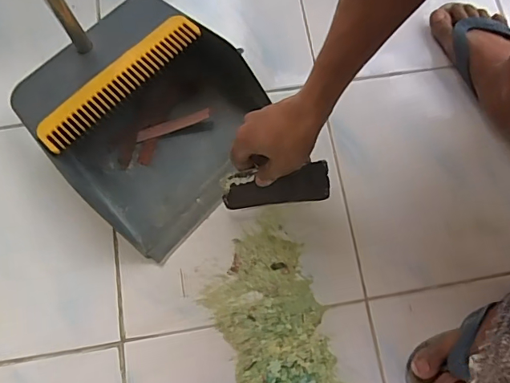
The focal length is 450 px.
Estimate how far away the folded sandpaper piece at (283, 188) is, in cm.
55.9
